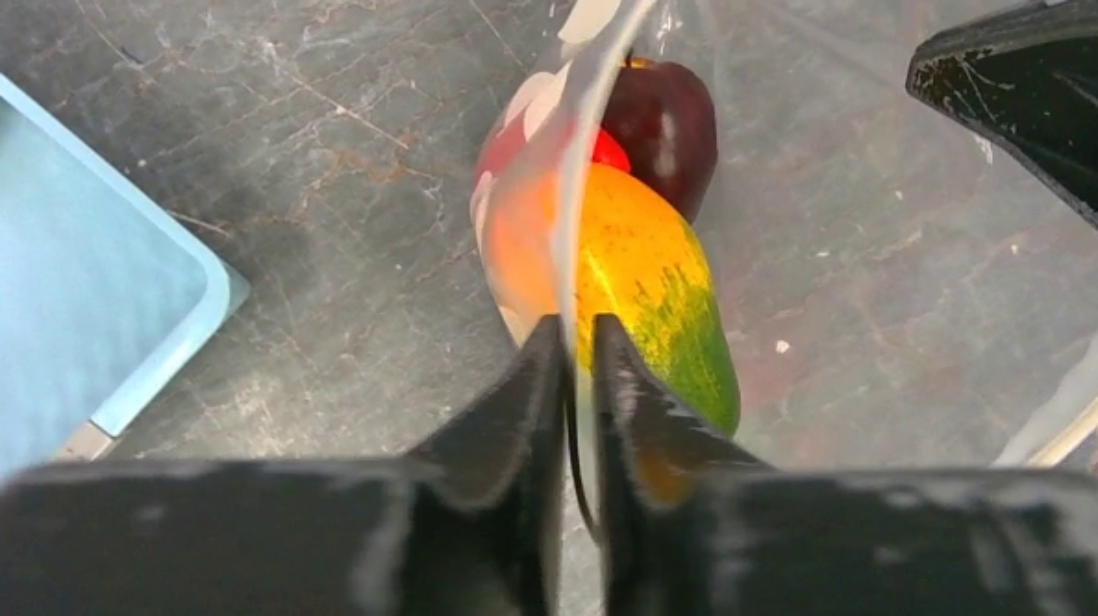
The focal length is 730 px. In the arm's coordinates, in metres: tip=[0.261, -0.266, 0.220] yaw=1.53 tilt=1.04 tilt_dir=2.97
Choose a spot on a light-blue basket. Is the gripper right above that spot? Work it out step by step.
Light-blue basket: at (106, 296)
Spot straight below the gripper: (493, 336)
Gap right in the picture ≈ -0.168 m
Gap up in the picture ≈ 0.018 m
Picture right, in the arm's axes = (cos(yaw), sin(yaw)) = (cos(1.53), sin(1.53)) = (0.041, 0.999)
Picture up, in the arm's axes = (-sin(yaw), cos(yaw)) = (-0.999, 0.041)
Move = gap right · picture right + gap up · picture up = -0.168 · (0.041, 0.999) + 0.018 · (-0.999, 0.041) = (-0.025, -0.167) m
Goal = tip + move = (0.261, -0.266) + (-0.025, -0.167) = (0.236, -0.433) m
Length of the move = √((-0.025)² + (-0.167)²) = 0.169 m
Lined up (within 0.02 m)? 0.169 ≥ 0.02, so no
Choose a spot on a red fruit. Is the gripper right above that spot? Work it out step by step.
Red fruit: at (661, 121)
Spot straight below the gripper: (493, 336)
Gap right in the picture ≈ 0.058 m
Gap up in the picture ≈ 0.082 m
Picture right, in the arm's axes = (cos(yaw), sin(yaw)) = (cos(1.53), sin(1.53)) = (0.041, 0.999)
Picture up, in the arm's axes = (-sin(yaw), cos(yaw)) = (-0.999, 0.041)
Move = gap right · picture right + gap up · picture up = 0.058 · (0.041, 0.999) + 0.082 · (-0.999, 0.041) = (-0.080, 0.061) m
Goal = tip + move = (0.261, -0.266) + (-0.080, 0.061) = (0.181, -0.205) m
Length of the move = √((-0.080)² + 0.061²) = 0.101 m
Lined up (within 0.02 m)? 0.101 ≥ 0.02, so no
